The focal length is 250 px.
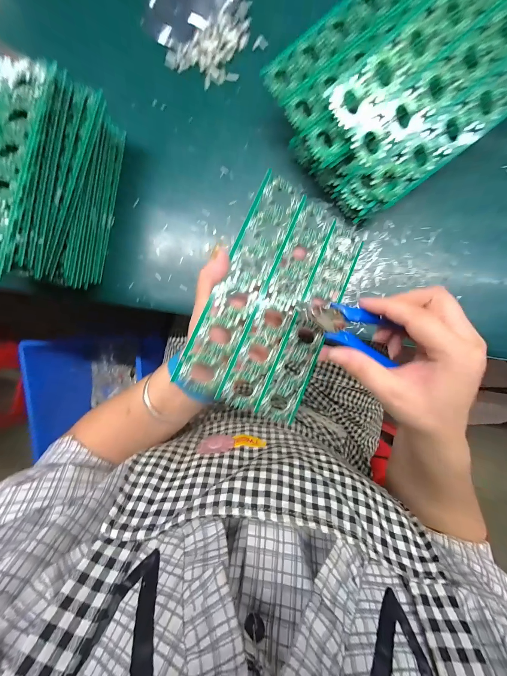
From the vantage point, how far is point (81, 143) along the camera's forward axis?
0.879ft

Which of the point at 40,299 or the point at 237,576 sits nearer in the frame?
the point at 237,576

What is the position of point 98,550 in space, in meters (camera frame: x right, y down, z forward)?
(-0.101, 0.138, 0.160)

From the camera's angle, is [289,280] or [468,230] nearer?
[289,280]

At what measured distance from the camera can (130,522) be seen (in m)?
0.179

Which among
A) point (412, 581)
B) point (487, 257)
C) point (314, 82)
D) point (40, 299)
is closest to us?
point (412, 581)

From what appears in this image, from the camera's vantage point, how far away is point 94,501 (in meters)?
0.184

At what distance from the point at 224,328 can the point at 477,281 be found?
321 mm

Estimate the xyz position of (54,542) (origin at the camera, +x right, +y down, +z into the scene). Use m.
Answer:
(-0.127, 0.130, 0.156)

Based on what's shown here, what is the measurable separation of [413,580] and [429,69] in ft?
1.373

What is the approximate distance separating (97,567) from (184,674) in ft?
0.256

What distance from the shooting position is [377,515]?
0.667 ft

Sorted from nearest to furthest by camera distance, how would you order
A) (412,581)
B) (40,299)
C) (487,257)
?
(412,581), (487,257), (40,299)

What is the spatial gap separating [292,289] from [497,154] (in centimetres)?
31.3

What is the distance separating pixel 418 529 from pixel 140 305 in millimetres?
380

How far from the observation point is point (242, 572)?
16.2cm

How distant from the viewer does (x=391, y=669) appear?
0.435 feet

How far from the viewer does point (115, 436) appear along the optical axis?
0.902 feet

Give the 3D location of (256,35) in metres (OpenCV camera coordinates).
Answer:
(0.004, -0.379, 0.307)

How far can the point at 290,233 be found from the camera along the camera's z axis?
0.739 feet

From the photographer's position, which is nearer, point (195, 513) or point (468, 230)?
point (195, 513)

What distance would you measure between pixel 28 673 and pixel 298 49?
50.1 centimetres

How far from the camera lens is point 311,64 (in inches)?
9.84
